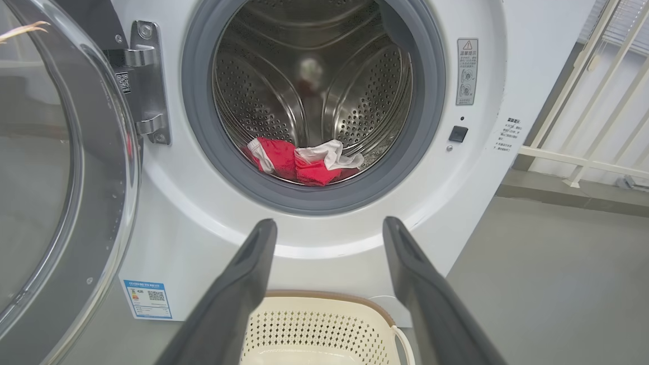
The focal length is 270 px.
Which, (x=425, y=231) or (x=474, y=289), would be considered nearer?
(x=425, y=231)

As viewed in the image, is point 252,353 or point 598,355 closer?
point 252,353

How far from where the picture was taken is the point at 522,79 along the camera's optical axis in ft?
1.129

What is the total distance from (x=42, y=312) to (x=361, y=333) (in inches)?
19.60

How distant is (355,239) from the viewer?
0.482 m

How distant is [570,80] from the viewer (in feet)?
3.754

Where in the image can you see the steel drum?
(312,87)

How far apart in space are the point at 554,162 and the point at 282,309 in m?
1.546

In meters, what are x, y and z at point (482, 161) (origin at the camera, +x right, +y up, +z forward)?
(0.233, 0.030, 0.401)

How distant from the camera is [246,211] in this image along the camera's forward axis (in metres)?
0.420

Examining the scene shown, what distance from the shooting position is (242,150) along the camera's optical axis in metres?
0.403

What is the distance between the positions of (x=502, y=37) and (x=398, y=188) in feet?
0.760

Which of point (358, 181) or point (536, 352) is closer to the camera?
point (358, 181)

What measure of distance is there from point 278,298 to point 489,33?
1.671 ft

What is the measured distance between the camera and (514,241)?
1097mm

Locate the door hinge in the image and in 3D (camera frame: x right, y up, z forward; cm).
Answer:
[144,81], at (-19.2, 10.8, 29.6)

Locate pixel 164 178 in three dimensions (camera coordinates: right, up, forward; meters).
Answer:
(-0.215, 0.005, 0.369)

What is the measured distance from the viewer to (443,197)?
1.413 ft

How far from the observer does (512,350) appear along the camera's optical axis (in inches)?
25.12
